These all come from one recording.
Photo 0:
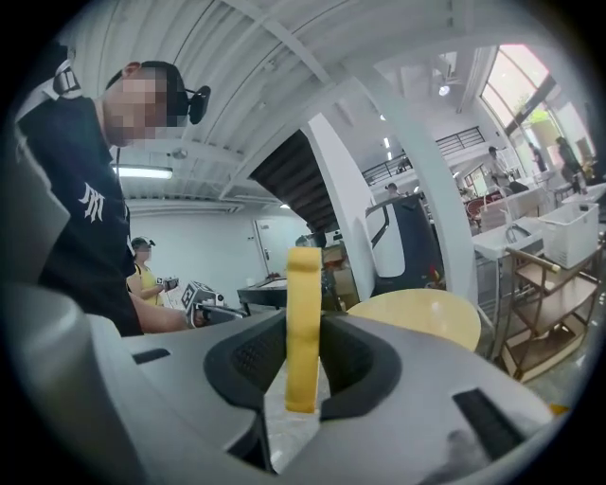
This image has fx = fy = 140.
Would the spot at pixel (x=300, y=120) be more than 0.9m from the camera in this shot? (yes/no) yes
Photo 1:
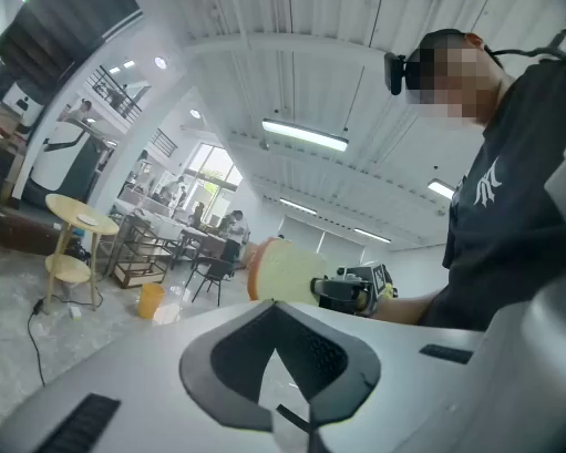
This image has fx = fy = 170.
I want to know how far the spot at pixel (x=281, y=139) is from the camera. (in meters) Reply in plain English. Estimated at 2.69m.
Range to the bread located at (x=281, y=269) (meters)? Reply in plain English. The depth is 0.24m.
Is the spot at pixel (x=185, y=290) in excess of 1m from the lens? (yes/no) yes
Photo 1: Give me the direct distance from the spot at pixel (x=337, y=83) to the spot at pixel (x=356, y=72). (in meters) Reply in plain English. They're about 0.25m apart.
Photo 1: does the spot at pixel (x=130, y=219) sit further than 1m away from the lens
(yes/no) yes
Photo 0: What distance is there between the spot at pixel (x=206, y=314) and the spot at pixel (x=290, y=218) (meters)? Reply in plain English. Close to 4.32m.
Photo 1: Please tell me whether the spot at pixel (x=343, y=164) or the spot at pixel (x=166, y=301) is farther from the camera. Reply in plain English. The spot at pixel (x=343, y=164).
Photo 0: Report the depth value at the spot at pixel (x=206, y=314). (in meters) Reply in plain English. I'd say 0.27m.
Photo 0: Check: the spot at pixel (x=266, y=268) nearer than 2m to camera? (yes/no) no
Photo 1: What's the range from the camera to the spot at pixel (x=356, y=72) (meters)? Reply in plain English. Maybe 1.19m.
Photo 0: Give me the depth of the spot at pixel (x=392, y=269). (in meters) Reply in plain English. Its depth is about 1.18m.
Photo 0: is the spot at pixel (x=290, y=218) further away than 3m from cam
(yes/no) yes
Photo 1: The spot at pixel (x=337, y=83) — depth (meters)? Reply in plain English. About 1.39m from the camera.
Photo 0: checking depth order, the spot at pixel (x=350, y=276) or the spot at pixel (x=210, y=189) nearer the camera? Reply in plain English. The spot at pixel (x=350, y=276) sits closer.
